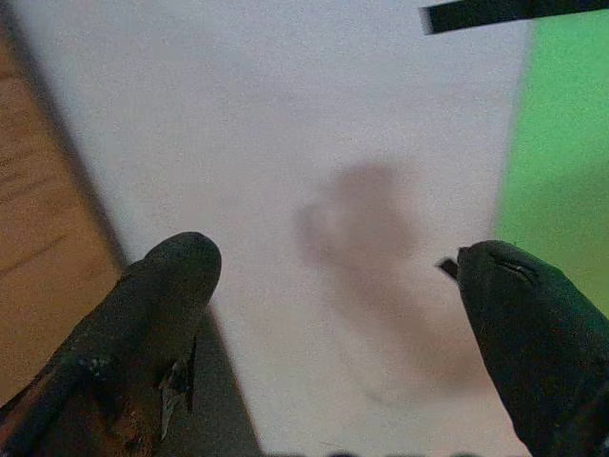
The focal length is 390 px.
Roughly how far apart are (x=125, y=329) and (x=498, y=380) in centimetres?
7.3

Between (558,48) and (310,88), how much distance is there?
0.527ft

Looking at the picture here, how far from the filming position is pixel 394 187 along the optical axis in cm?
32.3

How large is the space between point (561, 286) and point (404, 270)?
307 mm

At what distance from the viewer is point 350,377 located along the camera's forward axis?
0.51 meters

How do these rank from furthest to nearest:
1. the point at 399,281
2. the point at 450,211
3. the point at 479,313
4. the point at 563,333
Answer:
the point at 399,281 > the point at 450,211 > the point at 479,313 > the point at 563,333

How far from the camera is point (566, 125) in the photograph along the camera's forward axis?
0.831 feet

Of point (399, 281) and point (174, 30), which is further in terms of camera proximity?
point (399, 281)

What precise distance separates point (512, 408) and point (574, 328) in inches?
0.89

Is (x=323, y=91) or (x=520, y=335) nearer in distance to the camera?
(x=520, y=335)

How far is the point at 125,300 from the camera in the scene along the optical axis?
0.227ft

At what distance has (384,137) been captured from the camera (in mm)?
299

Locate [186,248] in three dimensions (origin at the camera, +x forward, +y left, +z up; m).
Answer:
(0.090, 0.028, -0.004)

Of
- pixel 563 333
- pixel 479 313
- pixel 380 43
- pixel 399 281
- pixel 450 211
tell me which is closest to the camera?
pixel 563 333

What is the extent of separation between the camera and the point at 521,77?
245 millimetres

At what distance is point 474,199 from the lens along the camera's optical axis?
11.99 inches

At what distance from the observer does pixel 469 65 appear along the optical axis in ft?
0.82

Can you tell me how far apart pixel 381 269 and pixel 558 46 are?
0.23 metres

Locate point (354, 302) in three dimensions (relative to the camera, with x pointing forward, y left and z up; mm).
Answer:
(424, -51, -80)

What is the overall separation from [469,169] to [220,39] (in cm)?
21.3

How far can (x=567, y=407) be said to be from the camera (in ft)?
0.20

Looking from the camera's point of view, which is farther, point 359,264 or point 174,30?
point 359,264

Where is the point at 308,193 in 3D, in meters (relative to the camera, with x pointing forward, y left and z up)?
(0.357, -0.001, 0.033)
